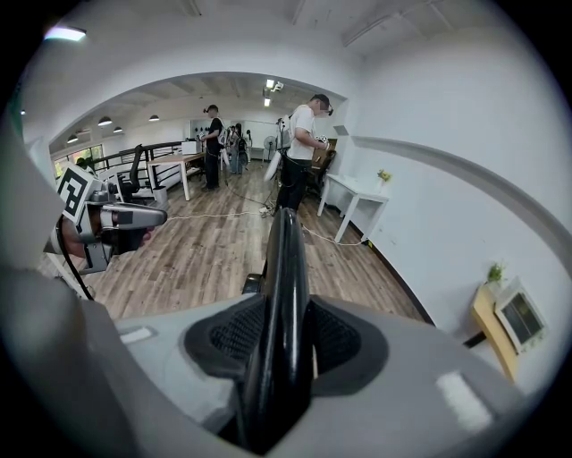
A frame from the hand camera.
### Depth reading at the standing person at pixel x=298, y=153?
139 cm

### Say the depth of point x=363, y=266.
153 cm

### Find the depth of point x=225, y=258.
131 cm

